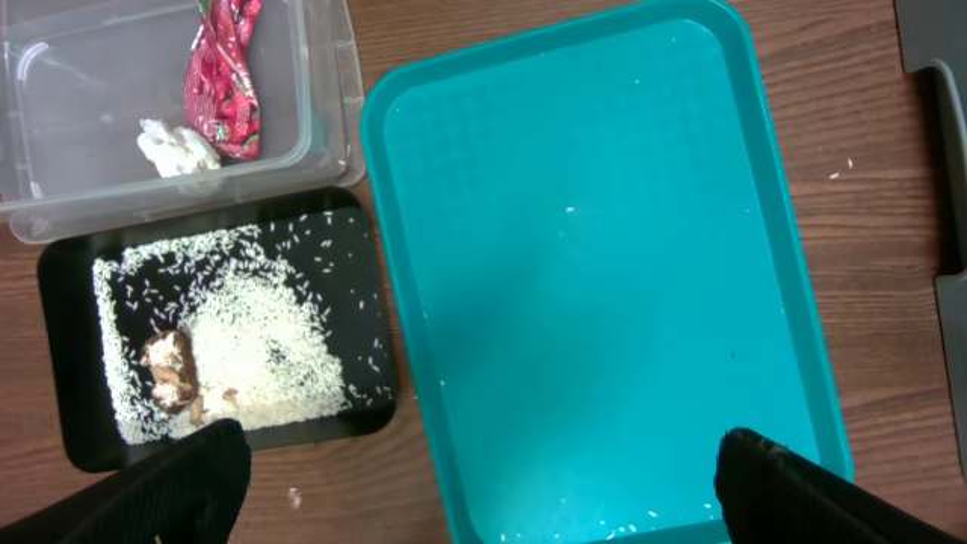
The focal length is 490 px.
distance, fingertips to the teal tray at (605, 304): 12.0 inches
